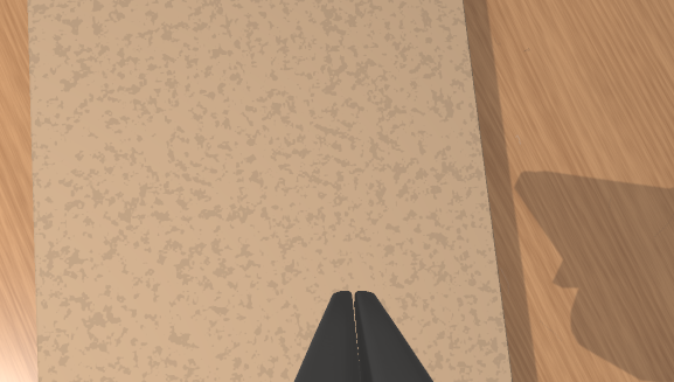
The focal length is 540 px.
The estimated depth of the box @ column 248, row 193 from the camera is 204 mm.
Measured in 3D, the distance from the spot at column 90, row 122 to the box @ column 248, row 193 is 65 mm.
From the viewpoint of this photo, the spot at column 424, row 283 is 207 mm away.
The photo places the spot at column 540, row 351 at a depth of 231 mm.
